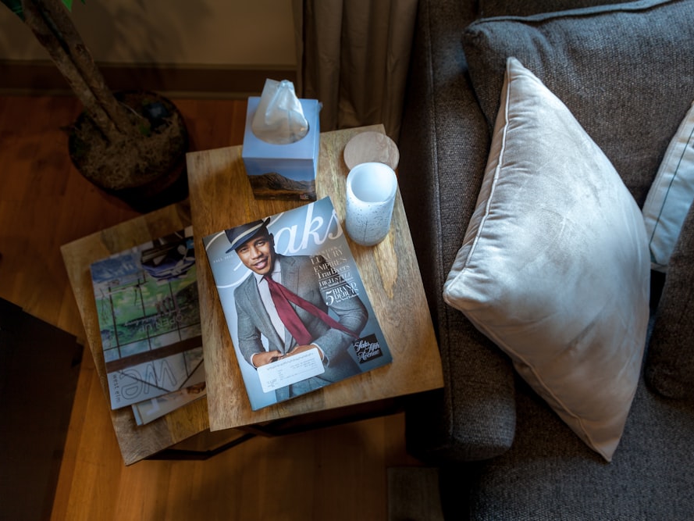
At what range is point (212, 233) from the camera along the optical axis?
888 mm

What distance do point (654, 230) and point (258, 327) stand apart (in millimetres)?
775

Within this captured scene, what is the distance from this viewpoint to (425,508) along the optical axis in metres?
1.21

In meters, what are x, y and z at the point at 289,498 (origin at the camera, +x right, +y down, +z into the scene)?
(-0.15, 0.61, 1.27)

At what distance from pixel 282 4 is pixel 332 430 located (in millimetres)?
1160

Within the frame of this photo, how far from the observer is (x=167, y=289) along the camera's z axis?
1.12 metres

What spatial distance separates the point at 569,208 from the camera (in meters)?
0.78

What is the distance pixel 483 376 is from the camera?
31.9 inches

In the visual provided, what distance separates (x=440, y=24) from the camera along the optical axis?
1.02 meters

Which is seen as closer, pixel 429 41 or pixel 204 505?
pixel 429 41

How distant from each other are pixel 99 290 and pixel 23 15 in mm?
555

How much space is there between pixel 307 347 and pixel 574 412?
47 centimetres

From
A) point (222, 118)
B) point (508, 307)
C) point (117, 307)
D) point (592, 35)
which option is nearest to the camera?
point (508, 307)

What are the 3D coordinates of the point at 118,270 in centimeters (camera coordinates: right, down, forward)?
(-52, 2, 112)

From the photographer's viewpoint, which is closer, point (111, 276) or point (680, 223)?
point (680, 223)

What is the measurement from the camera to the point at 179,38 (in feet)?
4.79

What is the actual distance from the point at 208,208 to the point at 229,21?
753 mm

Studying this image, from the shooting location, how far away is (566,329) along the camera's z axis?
2.47 ft

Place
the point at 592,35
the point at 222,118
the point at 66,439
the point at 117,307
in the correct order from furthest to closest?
the point at 222,118, the point at 66,439, the point at 117,307, the point at 592,35

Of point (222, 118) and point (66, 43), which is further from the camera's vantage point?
point (222, 118)

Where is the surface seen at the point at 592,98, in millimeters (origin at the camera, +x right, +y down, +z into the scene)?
(455, -301, 914)

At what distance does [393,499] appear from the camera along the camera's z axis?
1.23 m

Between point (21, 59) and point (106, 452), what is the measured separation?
123 centimetres
